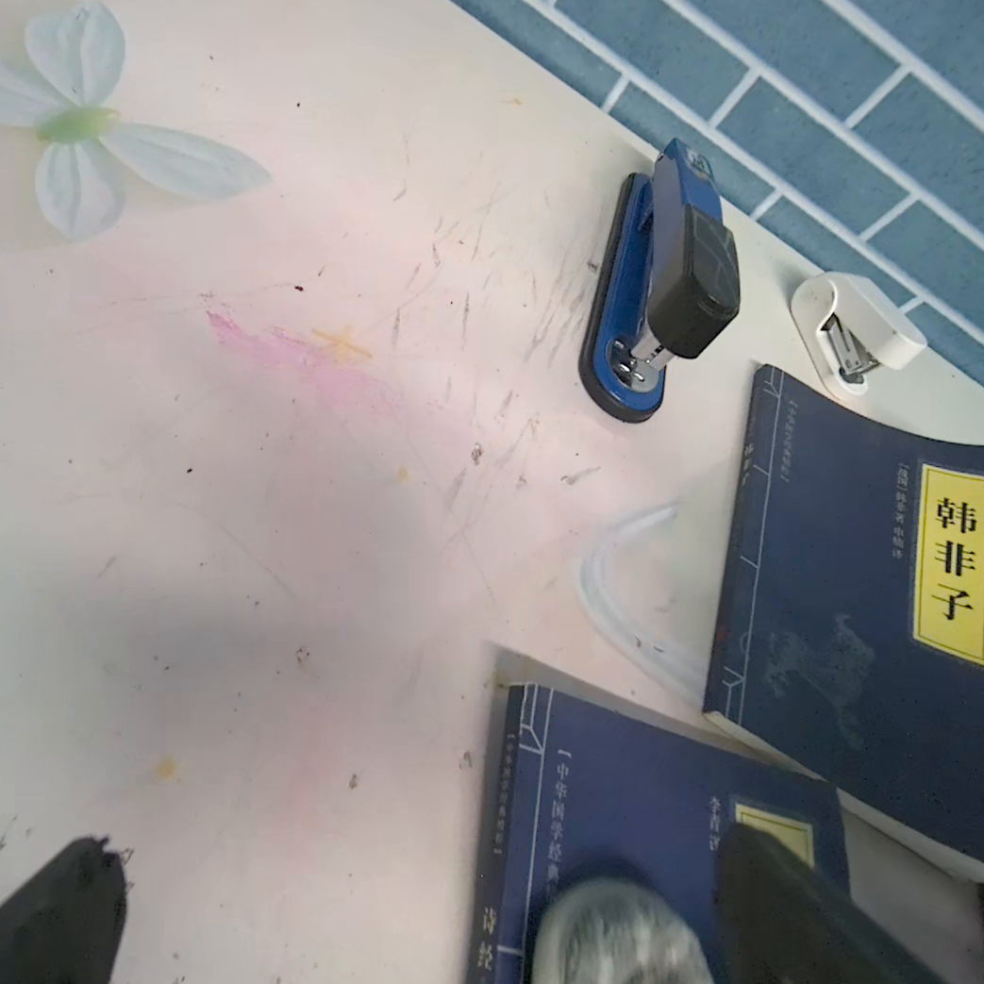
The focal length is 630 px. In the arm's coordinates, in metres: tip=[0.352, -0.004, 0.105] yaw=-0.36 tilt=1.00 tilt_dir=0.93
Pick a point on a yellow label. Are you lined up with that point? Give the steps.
Yellow label: pixel (957, 535)
Going straight down, the gripper lands at: (283, 837)
Offset right in the image: about 0.288 m
Offset up in the image: about 0.111 m
Image right, in the arm's axes = (cos(yaw), sin(yaw)) = (cos(-0.36), sin(-0.36)) = (0.936, -0.352)
Image up, in the arm's axes = (-sin(yaw), cos(yaw)) = (0.352, 0.936)
Move = offset right * image right + offset up * image up = 0.288 * (0.936, -0.352) + 0.111 * (0.352, 0.936) = (0.309, 0.003) m
Goal = tip + move = (0.352, -0.004) + (0.309, 0.003) = (0.661, -0.001) m
Distance to move = sqrt(0.309^2 + 0.003^2) = 0.309 m
Lined up (within 0.02 m)? 0.309 >= 0.02, so no
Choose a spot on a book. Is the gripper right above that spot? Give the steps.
Book: pixel (868, 661)
Going straight down, the gripper lands at: (283, 837)
Offset right in the image: about 0.231 m
Offset up in the image: about 0.057 m
Image right, in the arm's axes = (cos(yaw), sin(yaw)) = (cos(-0.36), sin(-0.36)) = (0.936, -0.352)
Image up, in the arm's axes = (-sin(yaw), cos(yaw)) = (0.352, 0.936)
Move = offset right * image right + offset up * image up = 0.231 * (0.936, -0.352) + 0.057 * (0.352, 0.936) = (0.236, -0.028) m
Goal = tip + move = (0.352, -0.004) + (0.236, -0.028) = (0.588, -0.032) m
Distance to move = sqrt(0.236^2 + (-0.028)^2) = 0.238 m
Lined up (within 0.02 m)? 0.238 >= 0.02, so no
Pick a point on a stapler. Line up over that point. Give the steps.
Stapler: pixel (856, 331)
Going straight down, the gripper lands at: (283, 837)
Offset right in the image: about 0.276 m
Offset up in the image: about 0.218 m
Image right, in the arm's axes = (cos(yaw), sin(yaw)) = (cos(-0.36), sin(-0.36)) = (0.936, -0.352)
Image up, in the arm's axes = (-sin(yaw), cos(yaw)) = (0.352, 0.936)
Move = offset right * image right + offset up * image up = 0.276 * (0.936, -0.352) + 0.218 * (0.352, 0.936) = (0.335, 0.107) m
Goal = tip + move = (0.352, -0.004) + (0.335, 0.107) = (0.687, 0.103) m
Distance to move = sqrt(0.335^2 + 0.107^2) = 0.352 m
Already lined up (within 0.02 m)? 0.352 >= 0.02, so no
